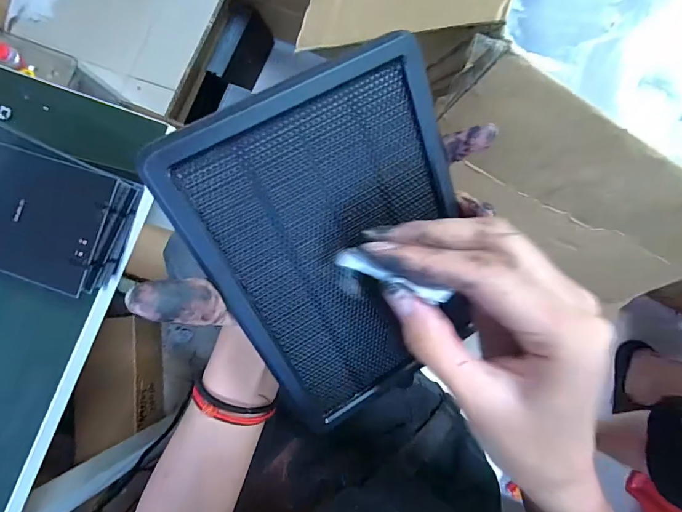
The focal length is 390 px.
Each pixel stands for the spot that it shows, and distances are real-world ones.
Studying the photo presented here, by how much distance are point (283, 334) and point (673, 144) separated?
1.540 ft

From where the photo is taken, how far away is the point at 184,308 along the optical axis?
0.140 metres

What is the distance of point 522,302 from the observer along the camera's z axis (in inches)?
5.19

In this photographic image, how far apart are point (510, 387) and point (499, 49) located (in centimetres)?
19.1

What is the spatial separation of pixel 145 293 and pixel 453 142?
140 mm

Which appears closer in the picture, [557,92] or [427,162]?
[427,162]

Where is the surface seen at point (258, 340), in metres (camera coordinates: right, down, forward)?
(-0.037, 0.038, 0.172)

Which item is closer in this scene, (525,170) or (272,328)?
(272,328)

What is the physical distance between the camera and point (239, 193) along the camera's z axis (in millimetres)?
151

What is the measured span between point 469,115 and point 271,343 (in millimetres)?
203

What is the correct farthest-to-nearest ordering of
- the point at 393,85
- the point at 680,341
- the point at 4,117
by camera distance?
the point at 680,341 > the point at 4,117 > the point at 393,85

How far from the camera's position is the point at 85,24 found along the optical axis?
1.350 m

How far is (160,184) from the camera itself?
0.440 ft

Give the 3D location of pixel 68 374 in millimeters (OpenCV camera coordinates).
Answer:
(-263, 114, 373)

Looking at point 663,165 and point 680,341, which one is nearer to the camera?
point 663,165

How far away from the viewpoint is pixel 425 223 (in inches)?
6.08

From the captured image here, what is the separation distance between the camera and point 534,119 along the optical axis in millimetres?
261

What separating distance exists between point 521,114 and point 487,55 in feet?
0.171

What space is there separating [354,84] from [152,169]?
0.081 m

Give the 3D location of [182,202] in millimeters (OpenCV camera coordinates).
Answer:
(-58, -19, 140)

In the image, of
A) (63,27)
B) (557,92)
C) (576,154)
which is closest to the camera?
(557,92)

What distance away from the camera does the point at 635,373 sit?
93.3 cm

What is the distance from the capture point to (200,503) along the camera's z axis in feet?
0.832
